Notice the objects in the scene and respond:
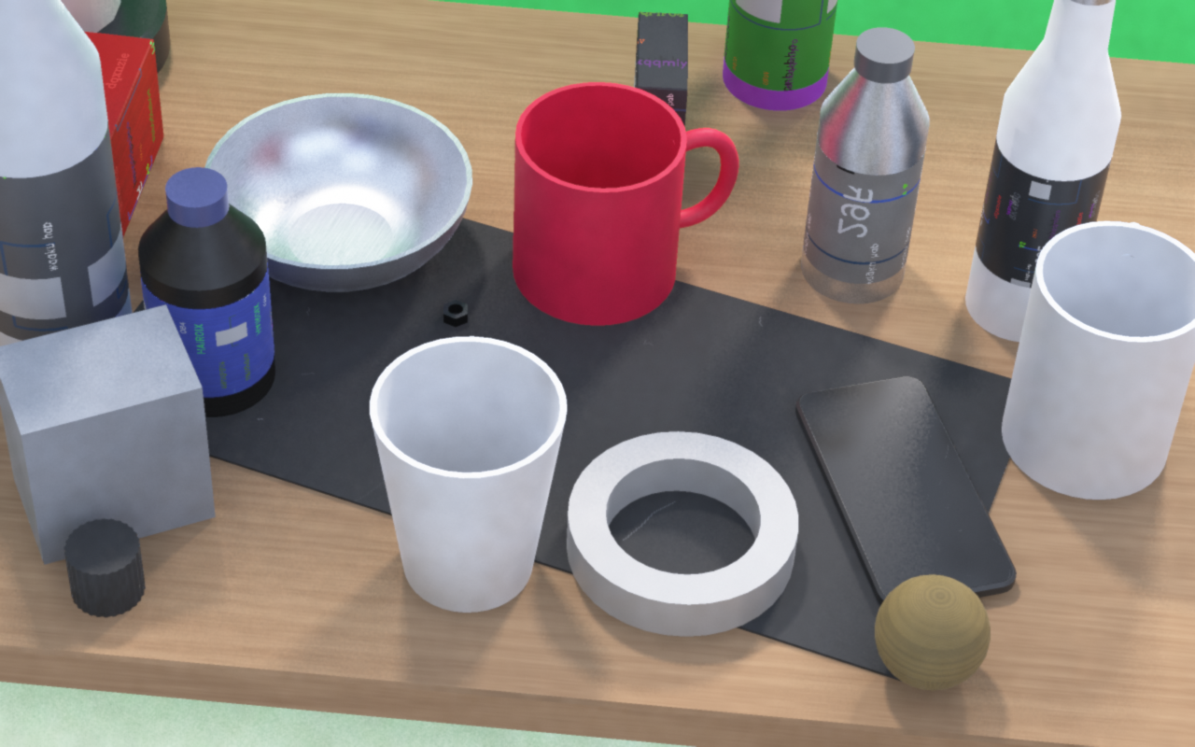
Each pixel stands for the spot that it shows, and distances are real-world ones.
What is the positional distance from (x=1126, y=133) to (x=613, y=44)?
12.26 inches

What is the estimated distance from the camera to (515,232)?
136.3cm

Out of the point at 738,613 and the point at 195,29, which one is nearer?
the point at 738,613

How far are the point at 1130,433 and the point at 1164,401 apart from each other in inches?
0.93

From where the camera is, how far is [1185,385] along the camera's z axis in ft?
4.120

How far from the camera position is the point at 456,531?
1167mm

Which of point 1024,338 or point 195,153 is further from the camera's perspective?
point 195,153

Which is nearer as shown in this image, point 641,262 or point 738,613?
point 738,613

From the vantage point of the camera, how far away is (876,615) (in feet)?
4.030

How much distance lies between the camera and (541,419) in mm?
1197

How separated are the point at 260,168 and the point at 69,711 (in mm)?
684

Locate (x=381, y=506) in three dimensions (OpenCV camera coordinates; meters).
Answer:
(-0.108, 0.067, 1.266)

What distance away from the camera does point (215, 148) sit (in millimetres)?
1383

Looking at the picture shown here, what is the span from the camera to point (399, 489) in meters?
1.163

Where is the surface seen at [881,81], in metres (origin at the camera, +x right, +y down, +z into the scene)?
(0.145, -0.149, 1.295)

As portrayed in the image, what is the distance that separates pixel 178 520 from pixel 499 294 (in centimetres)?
23.2

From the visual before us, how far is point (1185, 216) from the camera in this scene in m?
1.449
